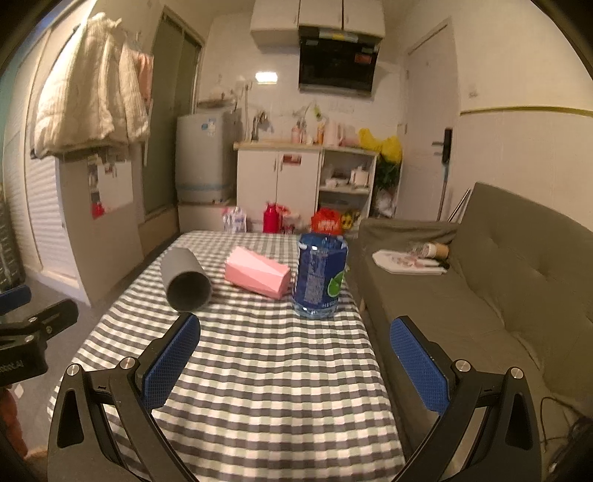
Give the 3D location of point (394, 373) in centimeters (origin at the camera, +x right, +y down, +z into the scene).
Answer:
(27.1, 34.4, 52.1)

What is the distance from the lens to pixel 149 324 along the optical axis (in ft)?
0.87

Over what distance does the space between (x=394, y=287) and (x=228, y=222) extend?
1478 millimetres

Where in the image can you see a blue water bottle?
(321,278)

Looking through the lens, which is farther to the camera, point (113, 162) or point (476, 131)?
point (113, 162)

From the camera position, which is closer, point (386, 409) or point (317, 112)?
point (386, 409)

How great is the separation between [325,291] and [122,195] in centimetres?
147.4

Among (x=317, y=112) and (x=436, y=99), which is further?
(x=317, y=112)

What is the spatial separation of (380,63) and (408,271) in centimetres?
220.0

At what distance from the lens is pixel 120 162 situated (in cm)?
104.3

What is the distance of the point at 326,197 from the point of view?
2.09 metres

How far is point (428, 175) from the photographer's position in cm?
146.7

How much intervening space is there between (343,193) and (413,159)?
73.8cm

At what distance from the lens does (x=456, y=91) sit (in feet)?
3.07

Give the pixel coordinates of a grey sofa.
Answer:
(500, 282)

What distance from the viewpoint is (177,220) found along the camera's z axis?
1936 mm

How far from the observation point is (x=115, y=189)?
3.446 feet

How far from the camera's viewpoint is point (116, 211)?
1.08m

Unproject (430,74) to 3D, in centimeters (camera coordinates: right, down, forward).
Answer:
(107.0, -138.7, 117.9)
